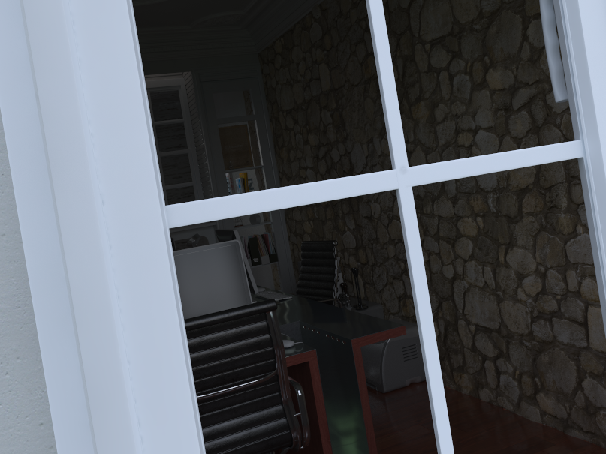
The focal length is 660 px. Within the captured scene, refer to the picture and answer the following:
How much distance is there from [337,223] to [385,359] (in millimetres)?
1422

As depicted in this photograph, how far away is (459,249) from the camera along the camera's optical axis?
3862mm

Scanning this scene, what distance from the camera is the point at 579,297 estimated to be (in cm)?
304

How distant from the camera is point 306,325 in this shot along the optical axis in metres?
3.35

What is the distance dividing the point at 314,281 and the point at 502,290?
1448 mm

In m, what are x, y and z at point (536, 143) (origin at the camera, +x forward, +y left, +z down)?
(3.12, -1.11, -0.40)

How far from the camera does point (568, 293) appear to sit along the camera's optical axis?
122 inches

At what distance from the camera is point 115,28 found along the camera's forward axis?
61cm

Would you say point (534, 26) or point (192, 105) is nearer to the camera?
point (534, 26)

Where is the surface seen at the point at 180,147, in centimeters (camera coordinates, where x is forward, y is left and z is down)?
(661, 121, -79)

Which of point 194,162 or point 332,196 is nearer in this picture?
point 332,196

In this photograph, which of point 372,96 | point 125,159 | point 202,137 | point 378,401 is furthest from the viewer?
point 202,137

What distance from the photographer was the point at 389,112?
741mm

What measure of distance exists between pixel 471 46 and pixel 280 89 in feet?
9.65

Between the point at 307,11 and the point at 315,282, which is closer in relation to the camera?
the point at 315,282

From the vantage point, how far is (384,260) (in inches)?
188

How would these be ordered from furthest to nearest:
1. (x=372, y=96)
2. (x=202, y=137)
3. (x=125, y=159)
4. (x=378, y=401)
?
(x=202, y=137) → (x=372, y=96) → (x=378, y=401) → (x=125, y=159)

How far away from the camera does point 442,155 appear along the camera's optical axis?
3.86 meters

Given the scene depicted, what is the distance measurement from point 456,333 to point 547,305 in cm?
90

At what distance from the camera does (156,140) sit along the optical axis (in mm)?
6519

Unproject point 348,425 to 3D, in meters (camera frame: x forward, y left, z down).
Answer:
(3.06, -0.21, 0.90)

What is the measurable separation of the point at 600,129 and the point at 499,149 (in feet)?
8.68

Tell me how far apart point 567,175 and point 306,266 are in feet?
7.16
